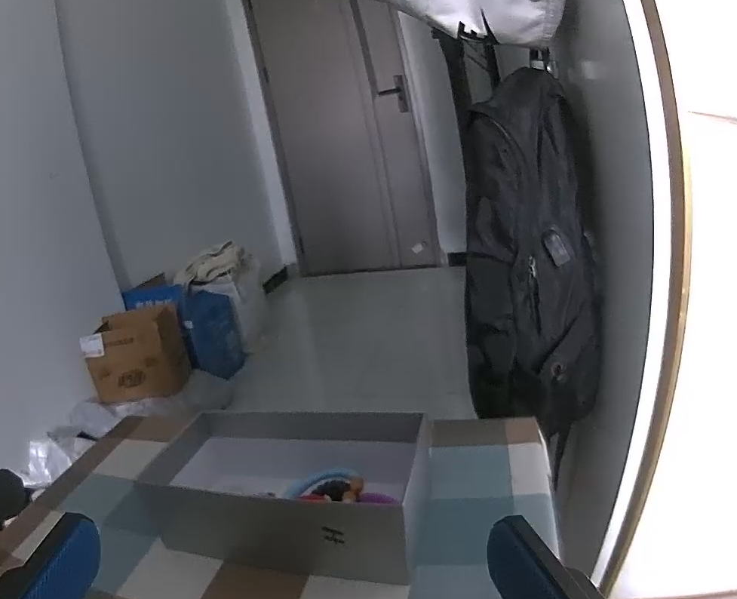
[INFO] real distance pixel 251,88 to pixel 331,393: 1926 mm.
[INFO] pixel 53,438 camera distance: 971 mm.
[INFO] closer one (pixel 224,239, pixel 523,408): Pixel 523,408.
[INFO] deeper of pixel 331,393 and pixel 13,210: Pixel 331,393.
